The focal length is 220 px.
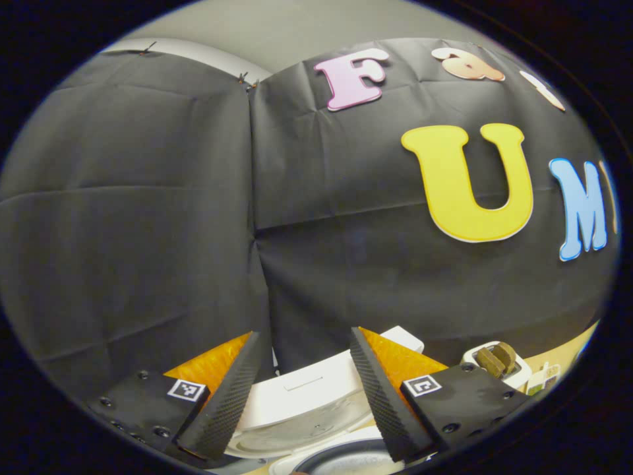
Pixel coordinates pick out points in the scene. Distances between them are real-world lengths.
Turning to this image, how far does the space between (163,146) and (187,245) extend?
14.41 inches

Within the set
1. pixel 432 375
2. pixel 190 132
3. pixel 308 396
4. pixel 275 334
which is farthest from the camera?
pixel 275 334

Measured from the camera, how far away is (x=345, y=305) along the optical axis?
0.60m

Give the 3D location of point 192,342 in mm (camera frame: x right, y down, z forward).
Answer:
(-357, 351, 465)

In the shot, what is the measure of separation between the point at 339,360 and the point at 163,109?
2.820 ft

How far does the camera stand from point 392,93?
0.48 meters

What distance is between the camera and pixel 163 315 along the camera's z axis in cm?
41.8

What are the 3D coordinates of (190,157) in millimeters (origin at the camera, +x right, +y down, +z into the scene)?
(-403, -300, 549)

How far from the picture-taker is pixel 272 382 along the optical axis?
0.13m

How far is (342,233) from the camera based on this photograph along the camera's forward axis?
1.968 feet

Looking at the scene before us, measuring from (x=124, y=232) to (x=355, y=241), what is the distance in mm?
629

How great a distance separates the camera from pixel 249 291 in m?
0.69

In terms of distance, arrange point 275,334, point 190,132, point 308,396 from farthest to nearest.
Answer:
1. point 275,334
2. point 190,132
3. point 308,396

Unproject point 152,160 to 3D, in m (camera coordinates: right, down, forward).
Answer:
(-0.470, -0.258, 0.434)

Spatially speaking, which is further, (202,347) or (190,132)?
(190,132)

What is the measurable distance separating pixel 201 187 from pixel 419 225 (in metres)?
0.66

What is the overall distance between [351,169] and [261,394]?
601 millimetres

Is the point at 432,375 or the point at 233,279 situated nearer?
the point at 432,375

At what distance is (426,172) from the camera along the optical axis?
46.3 cm

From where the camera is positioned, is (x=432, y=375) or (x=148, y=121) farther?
(x=148, y=121)

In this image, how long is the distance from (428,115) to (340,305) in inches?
27.62

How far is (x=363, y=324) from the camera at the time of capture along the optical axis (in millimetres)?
580

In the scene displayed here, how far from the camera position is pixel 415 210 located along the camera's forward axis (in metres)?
0.50
